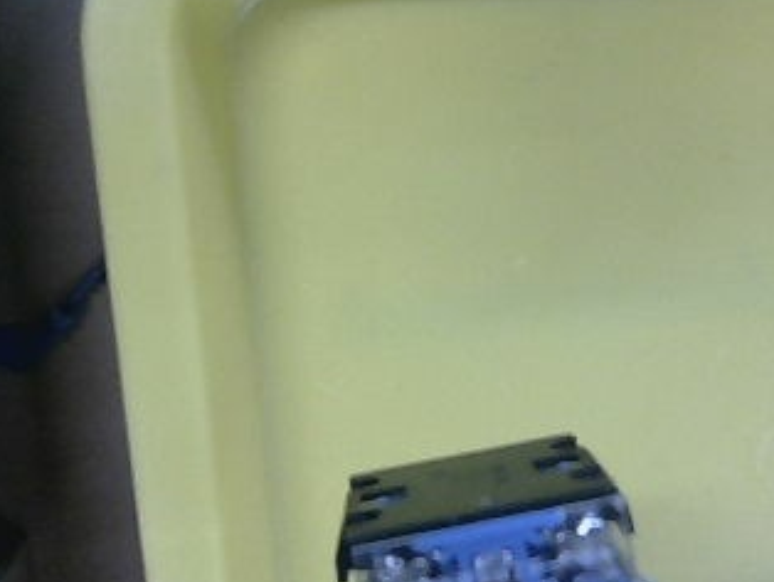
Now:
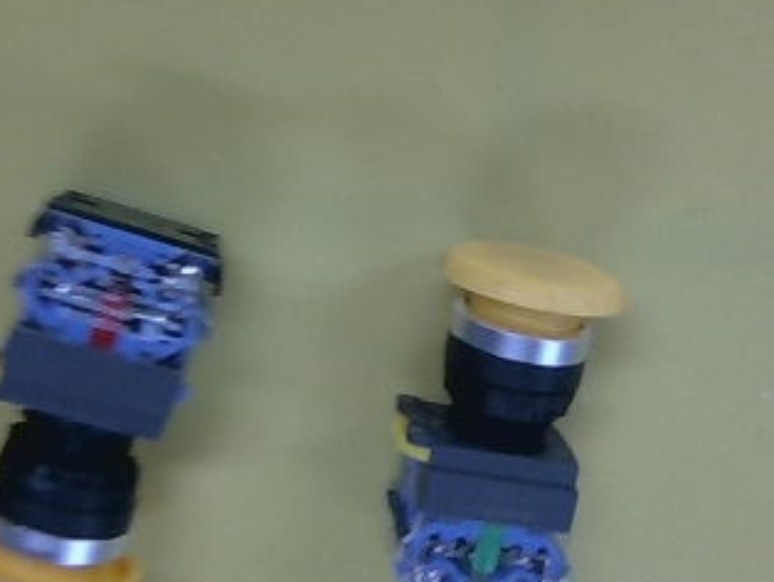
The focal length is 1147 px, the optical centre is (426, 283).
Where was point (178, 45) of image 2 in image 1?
[475, 163]
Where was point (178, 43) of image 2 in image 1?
[475, 161]
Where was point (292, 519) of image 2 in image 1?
out of view
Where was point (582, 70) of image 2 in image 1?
out of view
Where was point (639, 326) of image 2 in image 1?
out of view
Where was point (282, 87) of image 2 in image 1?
[579, 189]
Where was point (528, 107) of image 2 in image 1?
out of view
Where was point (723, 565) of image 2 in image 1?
out of view
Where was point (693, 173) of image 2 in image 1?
out of view
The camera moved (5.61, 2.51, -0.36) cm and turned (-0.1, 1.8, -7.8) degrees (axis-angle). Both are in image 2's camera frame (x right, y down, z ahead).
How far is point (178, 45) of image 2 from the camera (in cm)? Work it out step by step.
Match in image 1: (475, 163)
Lens distortion: small
With the camera's turn undone = (475, 163) rotated by (0.1, -1.8, 7.8) degrees = (455, 166)
Disparity in x = 455 - 178 = 277 px
Pixels from centre = 455 - 426 = 29 px
Depth = (focal length · move right - pixels from centre · move ahead) / disparity = (1147 · 5.61 - 29 · (-0.36)) / 277 = (6434.67 - (-10.44)) / 277 = 6445.11 / 277 = 23.3 cm
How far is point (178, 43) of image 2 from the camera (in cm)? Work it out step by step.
Match in image 1: (475, 161)
Lens distortion: small
With the camera's turn undone = (475, 161) rotated by (0.1, -1.8, 7.8) degrees = (455, 164)
Disparity in x = 455 - 178 = 277 px
Pixels from centre = 455 - 426 = 29 px
Depth = (focal length · move right - pixels from centre · move ahead) / disparity = (1147 · 5.61 - 29 · (-0.36)) / 277 = (6434.67 - (-10.44)) / 277 = 6445.11 / 277 = 23.3 cm
